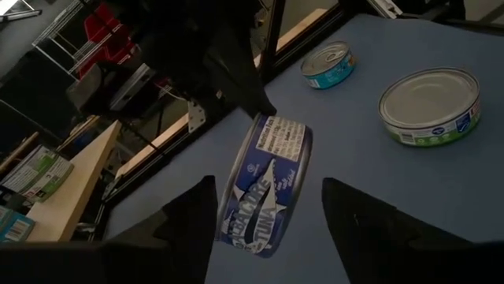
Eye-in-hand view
Q1. Of the right or left border of the picture, which does the silver lid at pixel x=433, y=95 sit nearer to?
Options: right | left
A1. right

Q2. Pushing the silver lid from its left side in the image, would it travel toward the edge or the middle of the photo?
Options: the middle | the edge
A2. the edge

